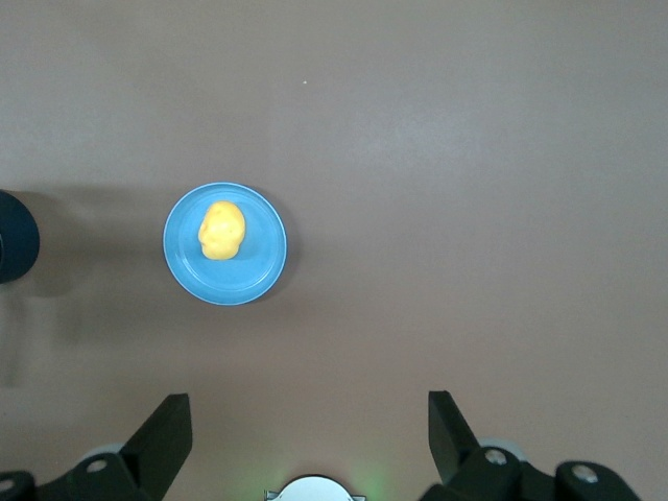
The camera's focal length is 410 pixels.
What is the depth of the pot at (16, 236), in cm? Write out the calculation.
Physical span ≈ 12.5 cm
Edges: (19, 201), (19, 278)
Span in pixels = 278 - 201 = 77 px
Distance from the camera = focal length · physical span / span in pixels = 410 · 12.5 / 77 = 66.6 cm
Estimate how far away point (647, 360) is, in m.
0.677
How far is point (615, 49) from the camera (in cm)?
59.9
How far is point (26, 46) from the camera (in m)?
0.620
